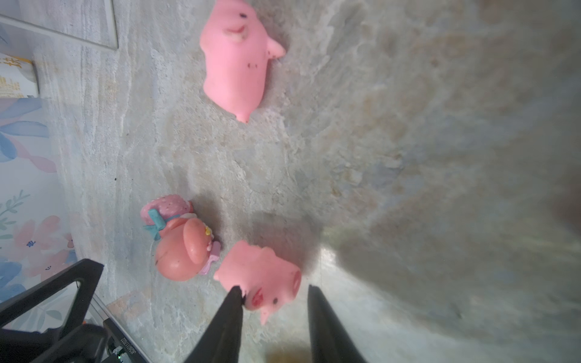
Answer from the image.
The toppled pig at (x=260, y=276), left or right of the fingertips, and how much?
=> Roughly 0.009 m to the left for the toppled pig at (x=260, y=276).
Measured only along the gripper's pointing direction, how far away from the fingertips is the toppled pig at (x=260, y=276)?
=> 0.010 m or so.
